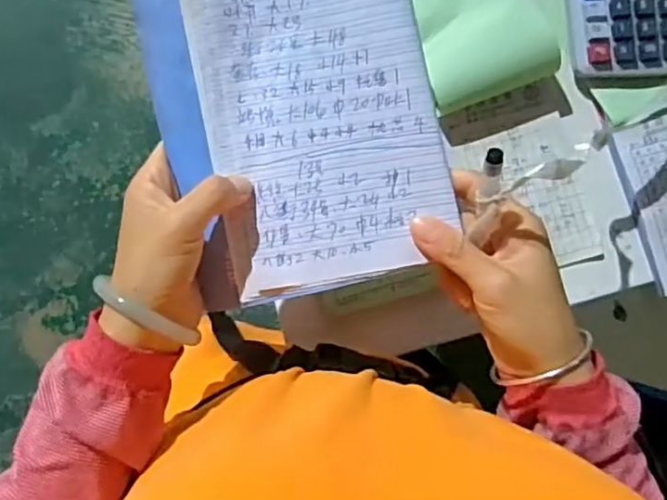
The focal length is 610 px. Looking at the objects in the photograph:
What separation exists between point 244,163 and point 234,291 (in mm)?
75

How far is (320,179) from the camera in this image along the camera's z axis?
354 mm

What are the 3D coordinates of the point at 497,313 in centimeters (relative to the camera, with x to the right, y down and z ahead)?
(8.7, 3.2, 34.2)

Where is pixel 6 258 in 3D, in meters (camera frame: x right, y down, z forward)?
(-0.684, 0.016, 1.243)

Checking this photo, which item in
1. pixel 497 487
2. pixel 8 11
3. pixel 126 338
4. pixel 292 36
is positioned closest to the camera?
pixel 497 487

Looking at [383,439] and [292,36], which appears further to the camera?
[292,36]

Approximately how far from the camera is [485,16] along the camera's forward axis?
473 mm

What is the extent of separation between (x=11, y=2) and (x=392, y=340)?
3.968 feet

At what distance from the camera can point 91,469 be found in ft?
1.068

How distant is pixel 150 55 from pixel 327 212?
13.7 cm

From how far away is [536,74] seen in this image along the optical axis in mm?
484

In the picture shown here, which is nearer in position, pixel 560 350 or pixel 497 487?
pixel 497 487

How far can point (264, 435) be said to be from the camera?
27.2cm

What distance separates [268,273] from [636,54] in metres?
0.362

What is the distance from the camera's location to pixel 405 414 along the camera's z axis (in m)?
0.330

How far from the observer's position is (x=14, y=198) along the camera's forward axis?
1.242 meters

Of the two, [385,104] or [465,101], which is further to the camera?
[465,101]

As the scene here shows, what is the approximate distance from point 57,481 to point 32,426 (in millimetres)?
32

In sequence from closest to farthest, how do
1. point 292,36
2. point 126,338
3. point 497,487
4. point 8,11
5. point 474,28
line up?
point 497,487 → point 126,338 → point 292,36 → point 474,28 → point 8,11

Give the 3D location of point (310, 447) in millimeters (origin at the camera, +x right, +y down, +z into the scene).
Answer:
(-11, 83, 272)

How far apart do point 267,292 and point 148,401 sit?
0.286ft

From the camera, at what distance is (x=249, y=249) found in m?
0.357

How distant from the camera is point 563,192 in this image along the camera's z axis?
51.0 cm
